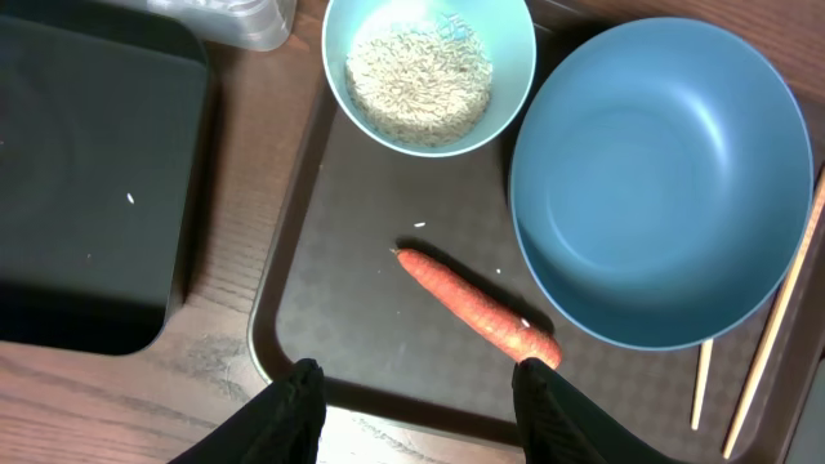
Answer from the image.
To face the rice head-on, the arm should shift in its camera frame up.
The distance from the fingertips to the brown serving tray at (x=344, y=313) is 193 millimeters.
The forward offset of the blue dish at (x=663, y=173) from the gripper's fingertips along the gripper's axis is 217 millimeters.
Compared with the jaws, the blue dish at (x=663, y=173) is off to the right.
